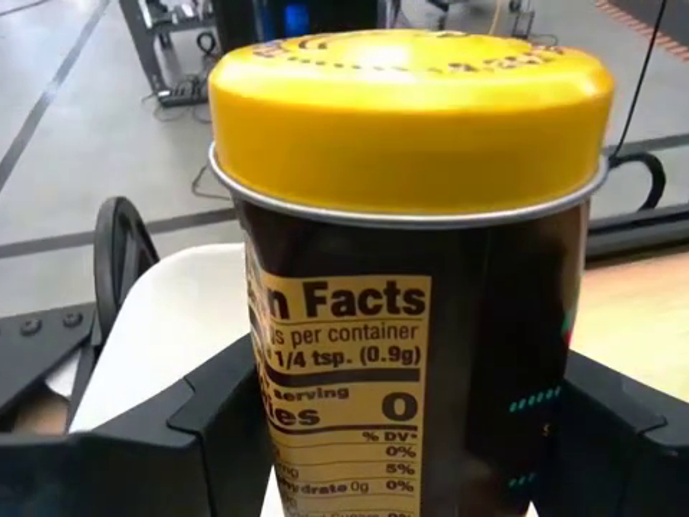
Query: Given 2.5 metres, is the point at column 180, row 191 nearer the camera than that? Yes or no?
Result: yes
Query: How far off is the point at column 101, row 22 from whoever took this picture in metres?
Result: around 3.14 metres
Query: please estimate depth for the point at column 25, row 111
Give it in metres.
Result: around 2.31 metres
